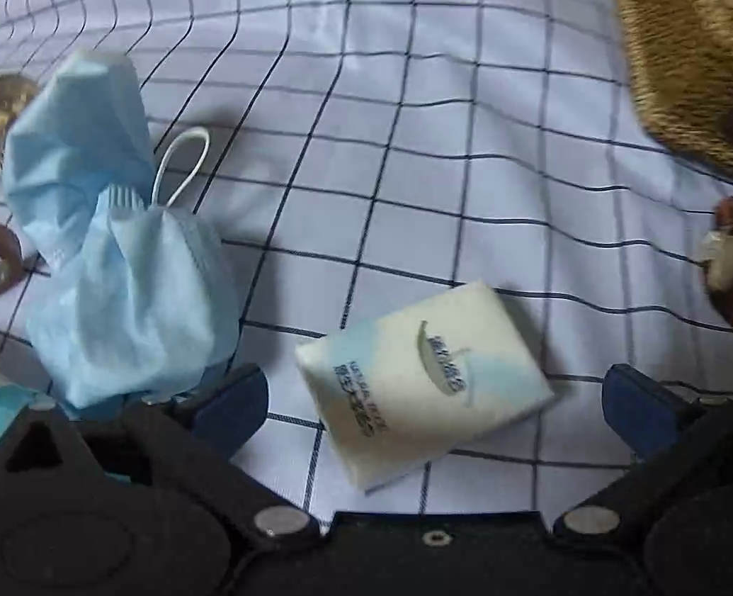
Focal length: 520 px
true distance the surface at column 314, row 419 to the white tissue pack near column 427, row 382: 5 cm
shallower of the surface at column 530, row 273 and the surface at column 241, row 388: The surface at column 241, row 388
distance camera to the surface at column 583, row 142: 25 cm
